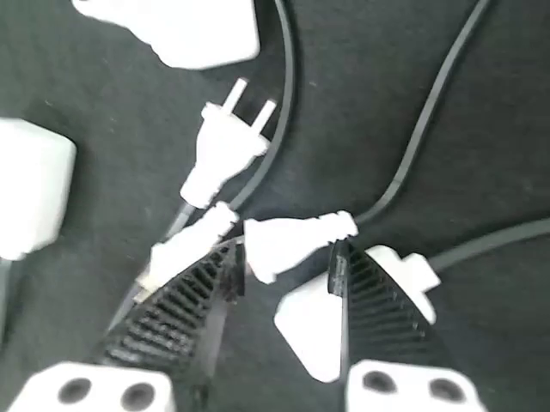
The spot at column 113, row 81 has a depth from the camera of 15.7 centimetres.
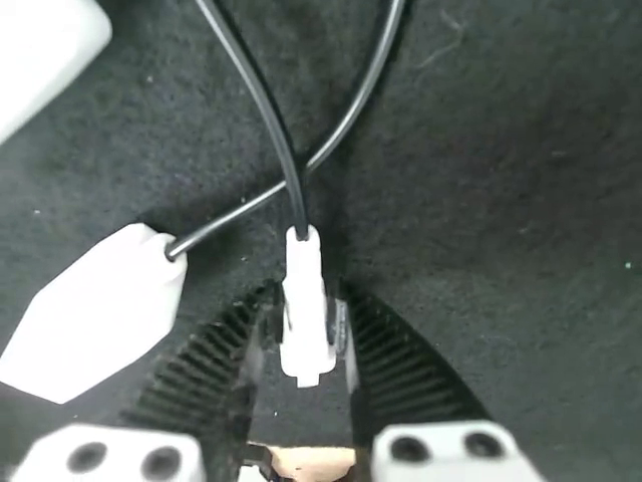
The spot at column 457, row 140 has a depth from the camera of 10.2 centimetres.
